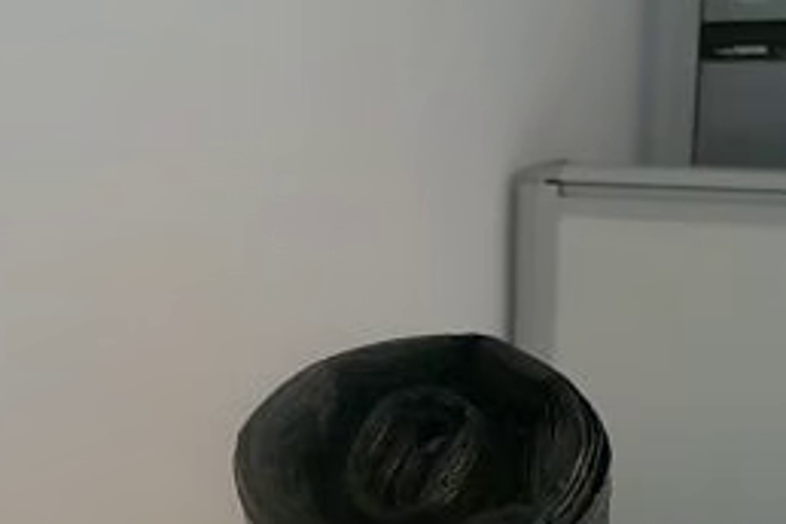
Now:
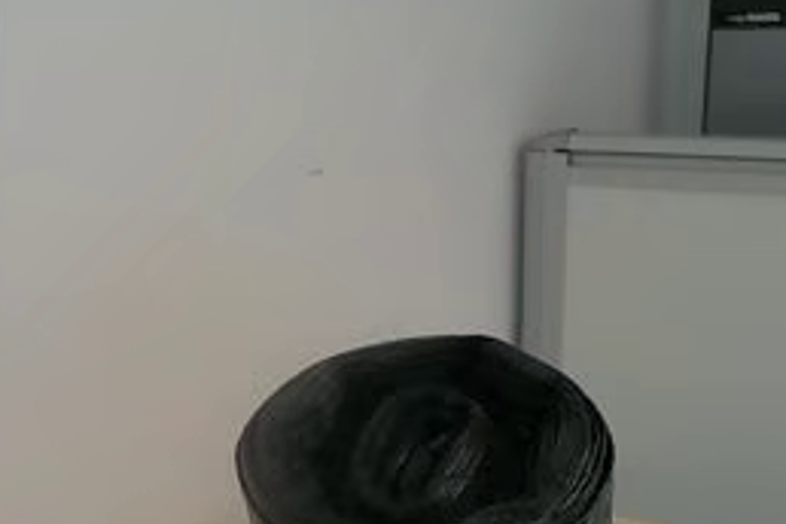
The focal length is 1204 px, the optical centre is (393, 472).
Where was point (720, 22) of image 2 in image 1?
[709, 55]
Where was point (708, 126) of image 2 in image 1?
[698, 157]
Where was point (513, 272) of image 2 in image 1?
[505, 302]
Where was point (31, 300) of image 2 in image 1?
[33, 332]
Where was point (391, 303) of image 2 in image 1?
[386, 332]
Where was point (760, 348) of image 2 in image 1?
[750, 376]
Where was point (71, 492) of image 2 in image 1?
[71, 519]
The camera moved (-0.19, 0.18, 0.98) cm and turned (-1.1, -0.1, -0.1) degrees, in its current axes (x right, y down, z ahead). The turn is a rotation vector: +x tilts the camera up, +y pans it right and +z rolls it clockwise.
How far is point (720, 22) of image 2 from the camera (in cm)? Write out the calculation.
Match in image 1: (709, 55)
Lens distortion: small
Without the rotation = (709, 55) rotated by (1.1, 0.1, 0.1) degrees = (714, 29)
Parallax in y = 29 − 22 = 7 px, too small to triangulate
Depth ≈ 94.1 cm
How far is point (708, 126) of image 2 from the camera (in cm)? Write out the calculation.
Match in image 1: (698, 157)
Lens distortion: small
Without the rotation = (698, 157) rotated by (1.1, 0.1, 0.1) degrees = (702, 133)
Parallax in y = 133 − 126 = 7 px, too small to triangulate
Depth ≈ 97.0 cm
